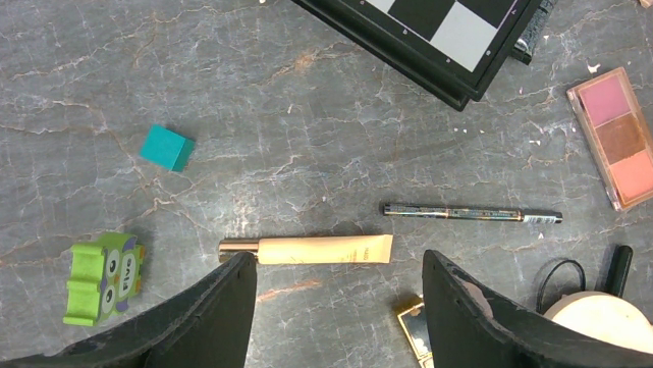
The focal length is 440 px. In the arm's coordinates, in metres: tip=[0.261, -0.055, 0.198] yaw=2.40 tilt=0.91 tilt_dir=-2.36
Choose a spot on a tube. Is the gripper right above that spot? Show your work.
Tube: at (312, 251)
Where the gripper would land: (323, 237)
Gap right in the picture ≈ -0.007 m
Gap up in the picture ≈ -0.010 m
Picture right, in the arm's axes = (cos(yaw), sin(yaw)) = (cos(2.40), sin(2.40)) = (-0.737, 0.675)
Picture up, in the arm's axes = (-sin(yaw), cos(yaw)) = (-0.675, -0.737)
Move = gap right × picture right + gap up × picture up = -0.007 × (-0.737, 0.675) + (-0.010) × (-0.675, -0.737) = (0.012, 0.003) m
Goal = tip + move = (0.261, -0.055) + (0.012, 0.003) = (0.273, -0.052) m
Length of the move = √(0.012² + 0.003²) = 0.012 m
Lined up (within 0.02 m)? 0.012 < 0.02, so yes
